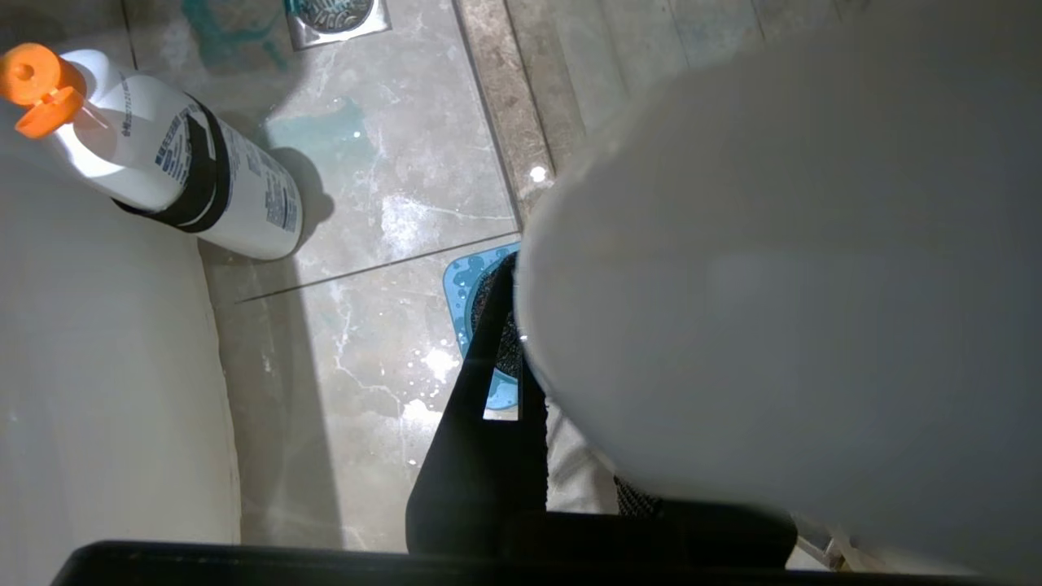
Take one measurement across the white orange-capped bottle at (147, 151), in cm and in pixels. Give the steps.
True size ≈ 8.1 cm
Edge pixels: (120, 207), (178, 90)
Size in the image = √((178 − 120)² + (207 − 90)²) = 131 px
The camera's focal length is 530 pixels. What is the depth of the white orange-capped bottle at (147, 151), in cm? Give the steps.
Distance = focal length × true size / size in the image = 530 × 8.1 / 131 = 32.8 cm
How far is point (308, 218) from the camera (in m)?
0.513
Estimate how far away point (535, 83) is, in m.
0.490
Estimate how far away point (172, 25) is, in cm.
53.0
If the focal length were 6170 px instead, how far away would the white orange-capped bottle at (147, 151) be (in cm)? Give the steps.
Distance = focal length × true size / size in the image = 6170 × 8.1 / 131 = 381.5 cm
